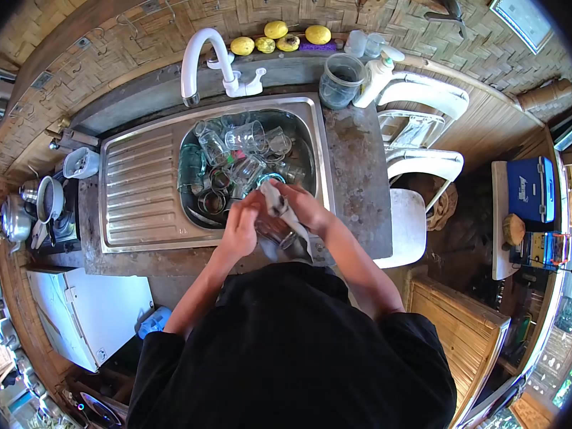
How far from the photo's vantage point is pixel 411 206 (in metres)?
0.988

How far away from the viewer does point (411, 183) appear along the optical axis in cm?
118.1

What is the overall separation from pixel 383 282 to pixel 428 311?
41.27 inches

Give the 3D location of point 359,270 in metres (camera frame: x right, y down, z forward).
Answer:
(0.132, 0.099, 0.369)

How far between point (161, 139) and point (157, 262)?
36.2 cm

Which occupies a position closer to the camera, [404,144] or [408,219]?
[404,144]

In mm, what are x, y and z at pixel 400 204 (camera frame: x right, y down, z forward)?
(579, -56, 1002)

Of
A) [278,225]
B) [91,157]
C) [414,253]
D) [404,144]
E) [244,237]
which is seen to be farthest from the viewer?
[414,253]

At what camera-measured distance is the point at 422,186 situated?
1.170 metres

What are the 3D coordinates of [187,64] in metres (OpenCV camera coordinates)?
(-0.125, -0.200, 0.217)

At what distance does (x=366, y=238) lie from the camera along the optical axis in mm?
554

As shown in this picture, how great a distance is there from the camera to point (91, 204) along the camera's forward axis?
1.775ft

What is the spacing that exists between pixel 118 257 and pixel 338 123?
0.780 metres

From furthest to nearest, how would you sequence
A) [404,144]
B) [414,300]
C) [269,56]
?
[414,300], [404,144], [269,56]

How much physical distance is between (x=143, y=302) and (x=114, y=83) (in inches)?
54.68

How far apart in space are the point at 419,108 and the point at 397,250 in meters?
0.668

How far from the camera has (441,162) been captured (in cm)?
73.8

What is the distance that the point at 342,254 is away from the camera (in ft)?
1.234

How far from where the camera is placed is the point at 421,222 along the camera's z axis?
3.177 ft

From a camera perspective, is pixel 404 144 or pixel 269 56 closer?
pixel 269 56

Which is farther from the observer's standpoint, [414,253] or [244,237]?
[414,253]

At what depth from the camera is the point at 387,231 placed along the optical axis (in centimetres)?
55.2

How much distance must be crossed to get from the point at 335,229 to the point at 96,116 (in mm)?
733
